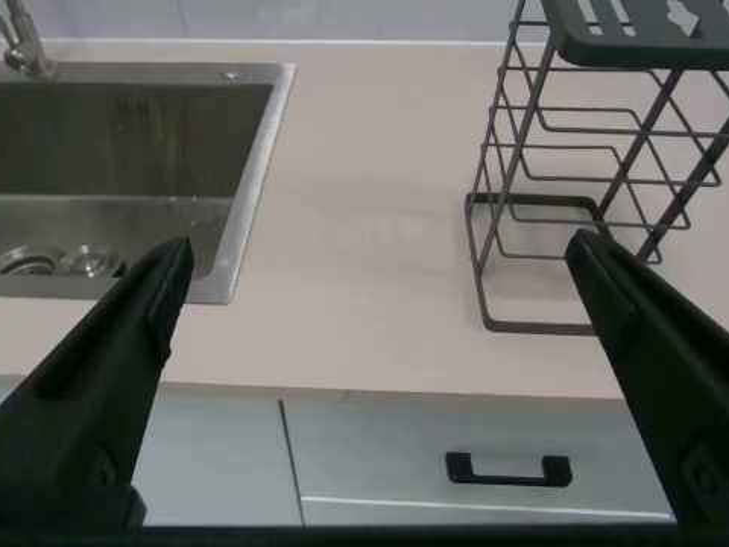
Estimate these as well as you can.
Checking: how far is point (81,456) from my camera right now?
roughly 3 inches
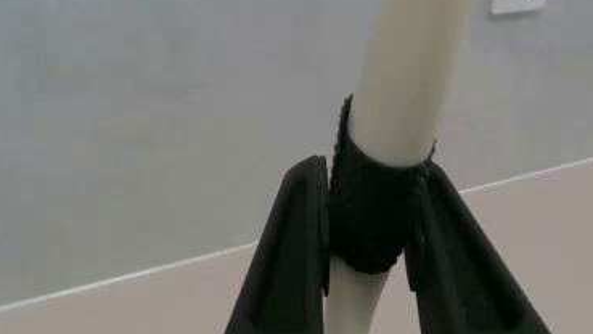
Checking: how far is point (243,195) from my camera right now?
roughly 27 inches
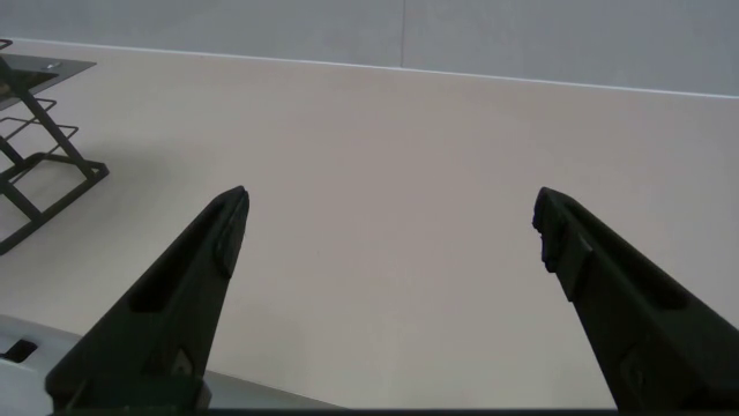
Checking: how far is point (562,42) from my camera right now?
roughly 24 inches
